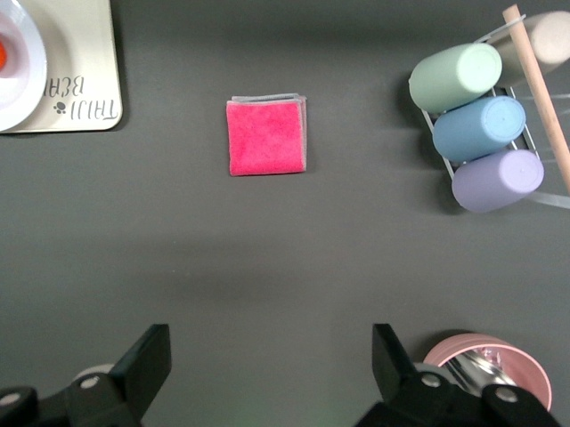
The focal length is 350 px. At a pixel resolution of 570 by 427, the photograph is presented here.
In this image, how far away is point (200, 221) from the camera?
1.916 feet

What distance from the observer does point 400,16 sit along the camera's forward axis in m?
0.509

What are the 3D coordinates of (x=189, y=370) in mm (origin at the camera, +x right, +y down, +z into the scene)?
(-183, 291, 639)

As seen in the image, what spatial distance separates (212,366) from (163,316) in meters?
0.130

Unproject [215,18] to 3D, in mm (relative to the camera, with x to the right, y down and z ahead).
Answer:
(-109, -301, 523)

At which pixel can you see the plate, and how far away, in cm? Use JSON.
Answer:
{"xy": [18, 76], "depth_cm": 55.4}

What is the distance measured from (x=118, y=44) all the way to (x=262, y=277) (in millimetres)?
442

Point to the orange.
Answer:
(3, 53)

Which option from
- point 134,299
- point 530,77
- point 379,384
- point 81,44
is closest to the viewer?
point 379,384

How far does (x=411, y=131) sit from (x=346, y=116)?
4.16 inches

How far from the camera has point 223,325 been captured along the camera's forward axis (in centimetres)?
61.9

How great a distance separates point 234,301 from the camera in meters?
0.609

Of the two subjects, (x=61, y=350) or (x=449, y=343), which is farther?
(x=61, y=350)

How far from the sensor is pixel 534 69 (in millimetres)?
357

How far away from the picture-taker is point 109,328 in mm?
629

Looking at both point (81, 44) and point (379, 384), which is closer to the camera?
point (379, 384)

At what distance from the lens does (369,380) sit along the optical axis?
0.626 meters

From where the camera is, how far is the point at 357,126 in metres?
0.542

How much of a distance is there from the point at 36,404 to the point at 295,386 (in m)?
0.599
